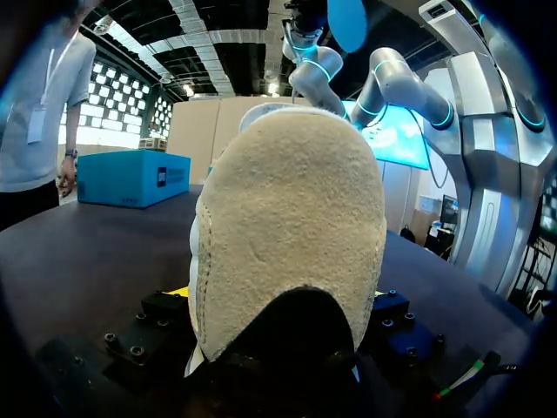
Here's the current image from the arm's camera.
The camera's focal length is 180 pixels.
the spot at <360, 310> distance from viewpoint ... 2.4 inches
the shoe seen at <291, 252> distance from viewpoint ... 2.4 inches
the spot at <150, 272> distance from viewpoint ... 5.9 inches
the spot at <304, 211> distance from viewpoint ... 2.5 inches
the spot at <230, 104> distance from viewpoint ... 83.9 inches
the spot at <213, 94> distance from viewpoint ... 211.9 inches
